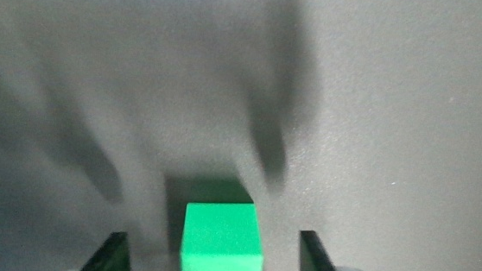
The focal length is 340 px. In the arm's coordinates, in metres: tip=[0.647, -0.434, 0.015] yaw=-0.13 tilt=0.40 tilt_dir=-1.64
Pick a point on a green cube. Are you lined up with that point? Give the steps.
Green cube: at (222, 258)
Spot straight below the gripper: (214, 257)
Error right in the picture ≈ 0.005 m
Error up in the picture ≈ 0.027 m
Picture right, in the arm's axes = (cos(yaw), sin(yaw)) = (cos(-0.13), sin(-0.13)) = (0.992, -0.130)
Picture up, in the arm's axes = (-sin(yaw), cos(yaw)) = (0.130, 0.992)
Move = error right · picture right + error up · picture up = 0.005 · (0.992, -0.130) + 0.027 · (0.130, 0.992) = (0.008, 0.026) m
New position = tip + move = (0.647, -0.434) + (0.008, 0.026) = (0.655, -0.408) m
Length of the move = √(0.008² + 0.026²) = 0.027 m
Lined up (within 0.02 m)? 0.027 ≥ 0.02, so no
